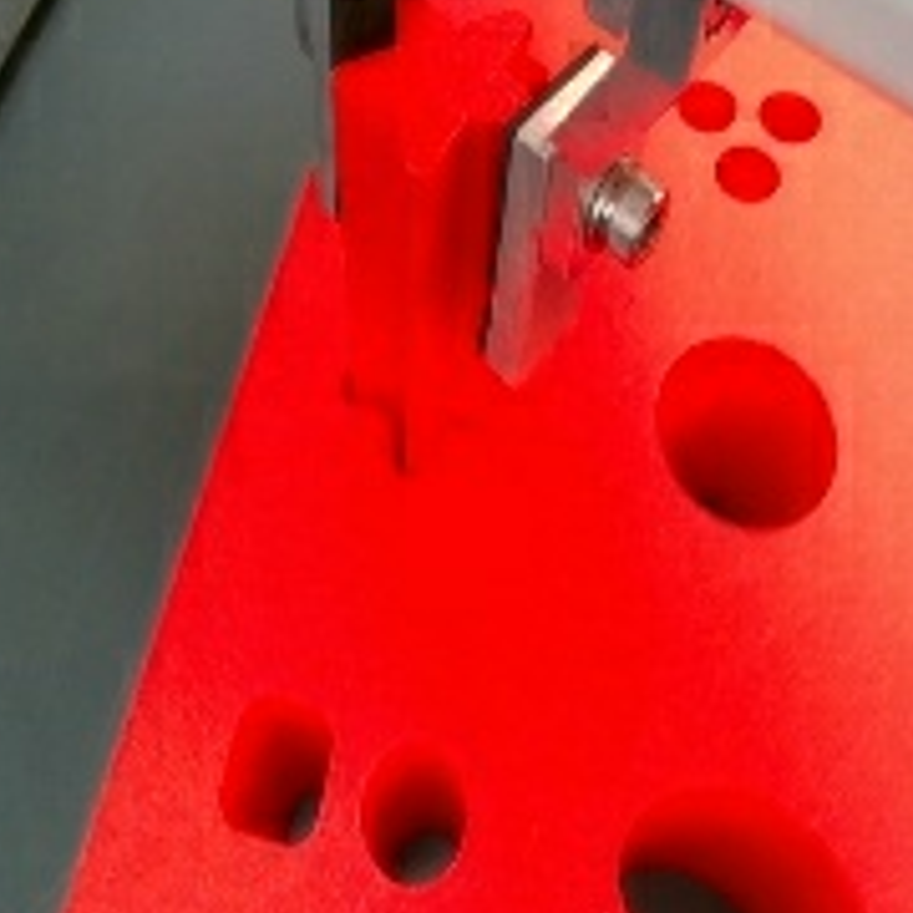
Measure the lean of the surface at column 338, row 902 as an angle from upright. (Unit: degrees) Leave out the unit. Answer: 88
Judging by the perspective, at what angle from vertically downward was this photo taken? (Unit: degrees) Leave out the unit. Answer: 31
